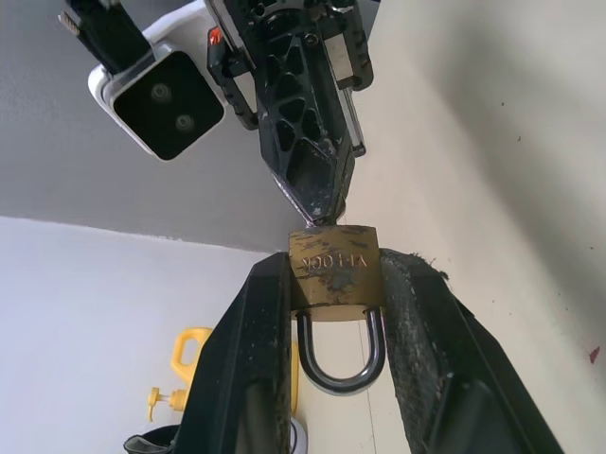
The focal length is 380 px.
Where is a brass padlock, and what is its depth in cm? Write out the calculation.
Pixel: (335, 259)
Edges: (336, 226), (339, 394)
Apparent span = √((339 − 336)² + (394 − 226)²) = 168 px
Real span ≈ 4.2 cm
Distance = focal length × real span / apparent span = 380 × 4.2 / 168 = 9.5 cm
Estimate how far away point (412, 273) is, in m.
0.078
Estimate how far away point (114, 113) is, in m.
0.157
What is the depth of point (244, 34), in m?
0.126
